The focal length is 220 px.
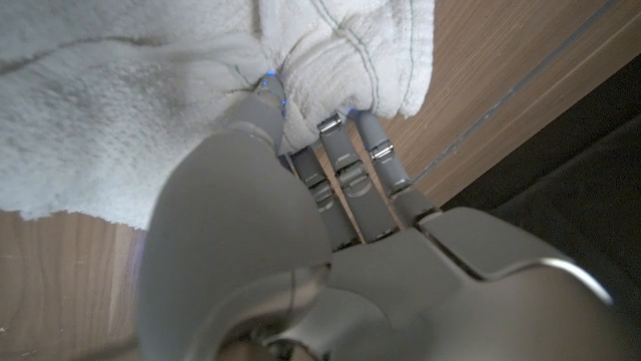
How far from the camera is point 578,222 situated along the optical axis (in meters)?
0.397

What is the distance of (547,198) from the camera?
429 millimetres

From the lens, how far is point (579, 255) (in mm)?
394

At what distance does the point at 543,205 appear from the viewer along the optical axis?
432 millimetres

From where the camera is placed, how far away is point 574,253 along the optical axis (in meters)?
0.398

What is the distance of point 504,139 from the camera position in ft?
1.191

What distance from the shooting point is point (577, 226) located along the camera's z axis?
0.397 meters

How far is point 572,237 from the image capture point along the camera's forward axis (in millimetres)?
401

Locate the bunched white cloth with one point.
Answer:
(150, 100)
